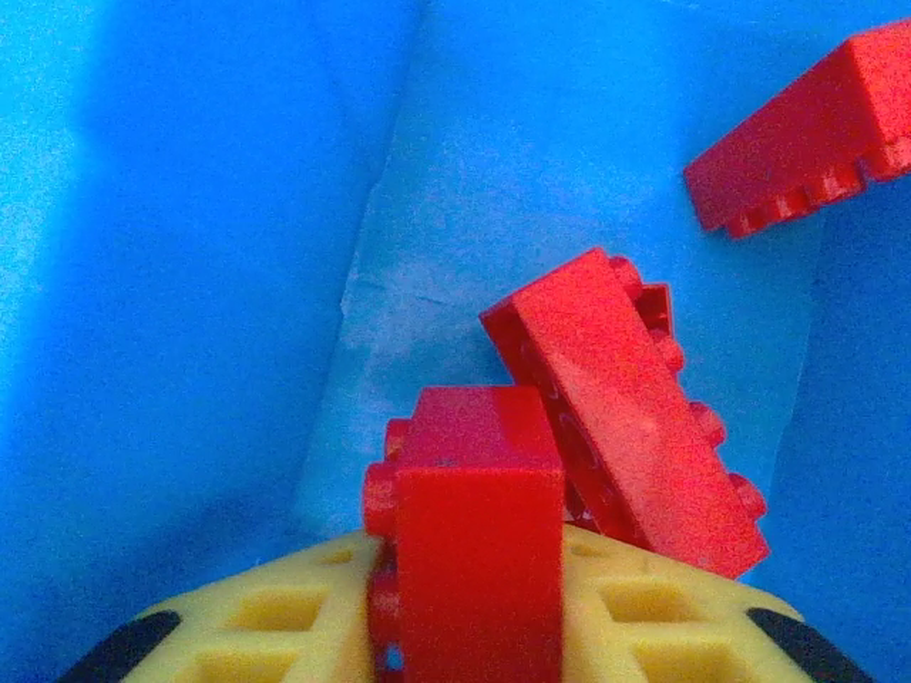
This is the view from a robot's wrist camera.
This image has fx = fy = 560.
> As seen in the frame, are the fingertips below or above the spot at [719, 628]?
above
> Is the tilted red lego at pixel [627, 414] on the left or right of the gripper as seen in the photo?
right
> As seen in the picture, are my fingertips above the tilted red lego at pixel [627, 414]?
no
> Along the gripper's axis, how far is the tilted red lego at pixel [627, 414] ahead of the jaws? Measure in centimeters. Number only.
1.3
